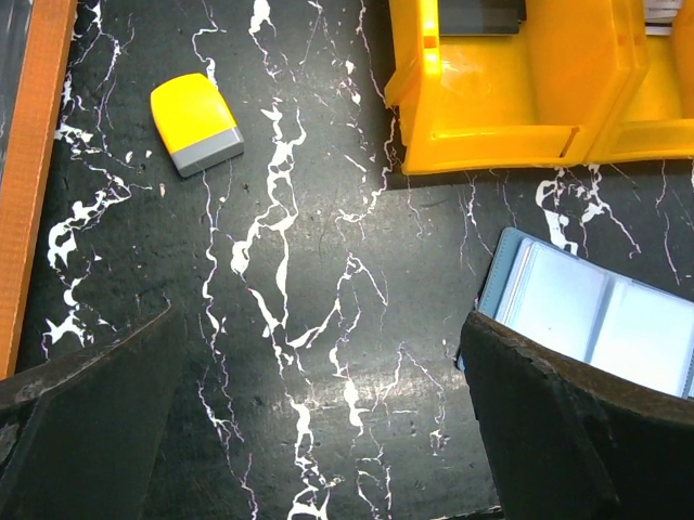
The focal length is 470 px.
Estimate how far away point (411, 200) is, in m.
0.31
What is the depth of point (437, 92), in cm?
24.8
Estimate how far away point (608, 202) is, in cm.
33.7
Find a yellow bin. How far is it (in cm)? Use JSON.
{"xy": [505, 100], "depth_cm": 32.7}
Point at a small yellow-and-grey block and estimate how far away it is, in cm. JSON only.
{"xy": [195, 124], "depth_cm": 27.3}
